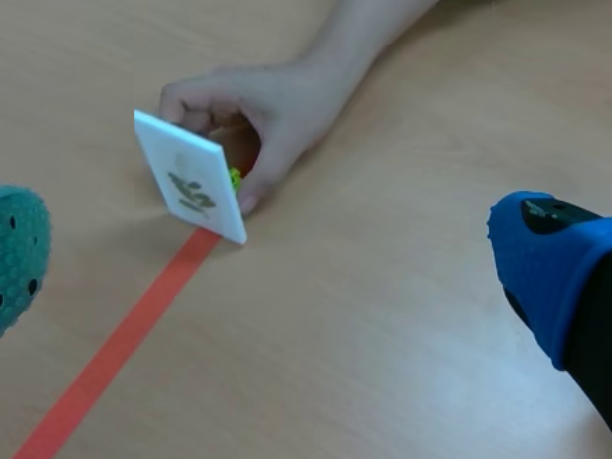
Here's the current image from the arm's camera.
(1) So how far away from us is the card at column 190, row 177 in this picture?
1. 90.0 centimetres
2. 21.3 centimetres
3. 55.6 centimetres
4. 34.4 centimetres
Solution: 4
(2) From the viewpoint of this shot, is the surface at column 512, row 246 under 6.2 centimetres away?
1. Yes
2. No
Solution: 2
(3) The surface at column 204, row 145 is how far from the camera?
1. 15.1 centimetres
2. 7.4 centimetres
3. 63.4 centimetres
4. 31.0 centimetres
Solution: 4
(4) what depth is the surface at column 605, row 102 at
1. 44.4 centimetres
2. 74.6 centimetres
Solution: 1
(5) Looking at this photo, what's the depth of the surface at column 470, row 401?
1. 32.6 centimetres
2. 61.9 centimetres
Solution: 1
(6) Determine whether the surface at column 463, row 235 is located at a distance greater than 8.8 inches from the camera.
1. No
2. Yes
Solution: 2
